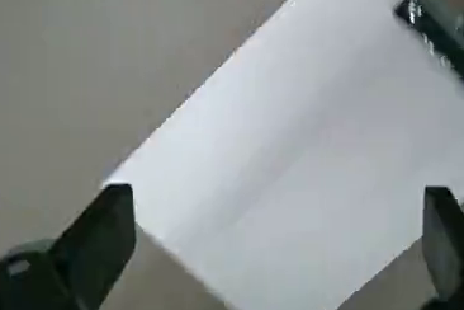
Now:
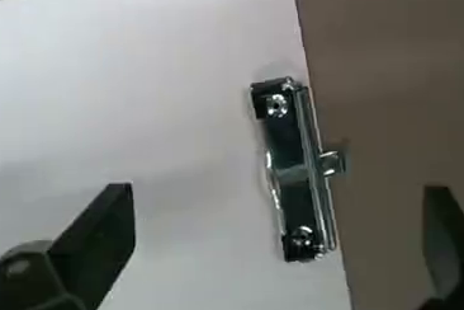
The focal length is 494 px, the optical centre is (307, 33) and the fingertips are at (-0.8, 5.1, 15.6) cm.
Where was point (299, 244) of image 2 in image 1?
out of view
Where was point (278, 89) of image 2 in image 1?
[408, 1]
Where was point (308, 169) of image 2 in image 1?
[455, 39]
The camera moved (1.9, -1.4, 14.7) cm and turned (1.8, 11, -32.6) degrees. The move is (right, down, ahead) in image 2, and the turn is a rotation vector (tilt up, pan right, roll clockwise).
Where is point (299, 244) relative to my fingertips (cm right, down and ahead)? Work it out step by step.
Same point in image 1: out of view, so can't triangulate
Depth ~ 25.2 cm
Right of the camera = (x - centre x) * depth / focal length = (299 - 307) * 25.2 / 494 = -0.4 cm
Down from the camera = (y - centre y) * depth / focal length = (244 - 33) * 25.2 / 494 = 10.8 cm
Offset = (right, down, depth) - fingertips = (-0.4, 10.8, 25.2) - (-0.8, 5.1, 15.6) = (0.4, 5.7, 9.6) cm
Between the fingers? no
